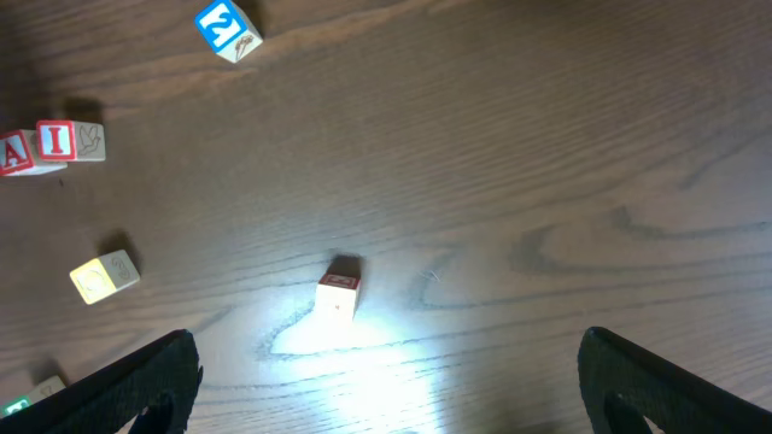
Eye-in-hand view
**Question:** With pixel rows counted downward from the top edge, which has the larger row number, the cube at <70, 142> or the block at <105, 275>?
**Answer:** the block

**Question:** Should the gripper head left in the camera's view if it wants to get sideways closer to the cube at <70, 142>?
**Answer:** yes

